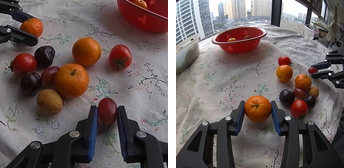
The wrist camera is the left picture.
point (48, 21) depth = 9 in
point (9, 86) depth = 6 in
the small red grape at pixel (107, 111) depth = 4 in
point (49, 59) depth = 6 in
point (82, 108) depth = 6 in
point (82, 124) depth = 4 in
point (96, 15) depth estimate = 10 in
